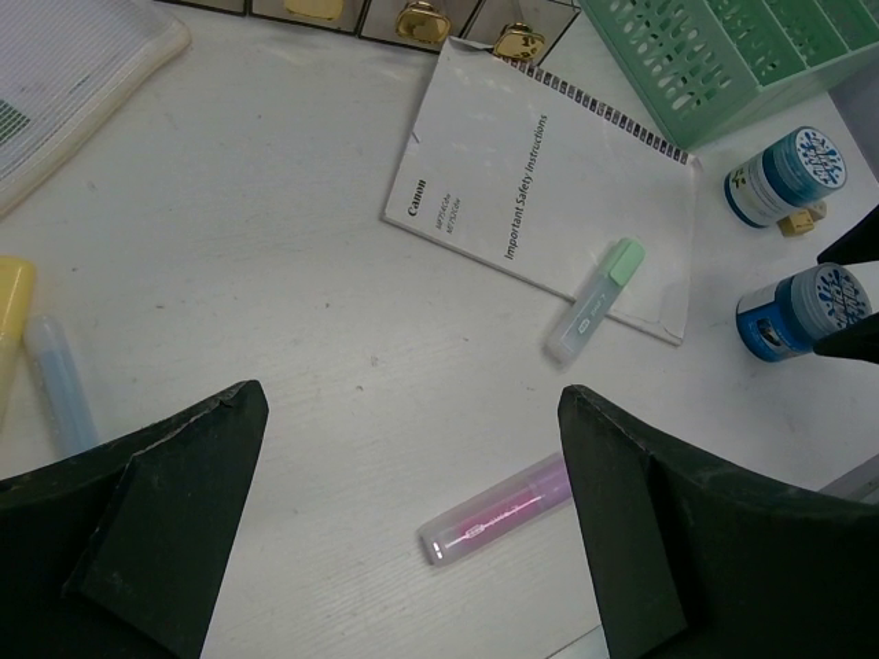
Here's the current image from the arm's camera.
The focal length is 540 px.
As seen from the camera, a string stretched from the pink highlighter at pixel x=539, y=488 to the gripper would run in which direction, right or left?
Left
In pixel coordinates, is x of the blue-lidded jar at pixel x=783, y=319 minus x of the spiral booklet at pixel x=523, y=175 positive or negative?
Positive
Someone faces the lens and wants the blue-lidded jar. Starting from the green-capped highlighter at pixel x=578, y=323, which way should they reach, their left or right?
Left
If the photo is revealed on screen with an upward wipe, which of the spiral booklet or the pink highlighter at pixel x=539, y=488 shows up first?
The pink highlighter
